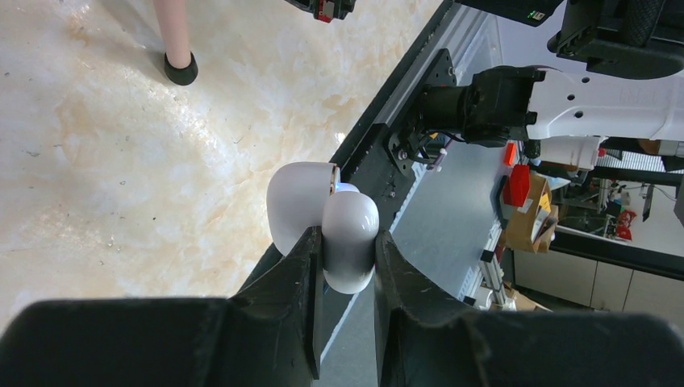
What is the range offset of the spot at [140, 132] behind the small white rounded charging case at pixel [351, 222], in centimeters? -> 9.8cm
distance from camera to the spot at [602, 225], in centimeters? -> 542.5cm
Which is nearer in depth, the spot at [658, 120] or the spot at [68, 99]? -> the spot at [68, 99]
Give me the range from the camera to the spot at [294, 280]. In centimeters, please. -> 9.0cm
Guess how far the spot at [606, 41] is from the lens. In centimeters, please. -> 17.1cm
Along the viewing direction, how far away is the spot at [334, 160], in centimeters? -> 38.3cm
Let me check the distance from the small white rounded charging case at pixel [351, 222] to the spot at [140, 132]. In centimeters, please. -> 17.5cm
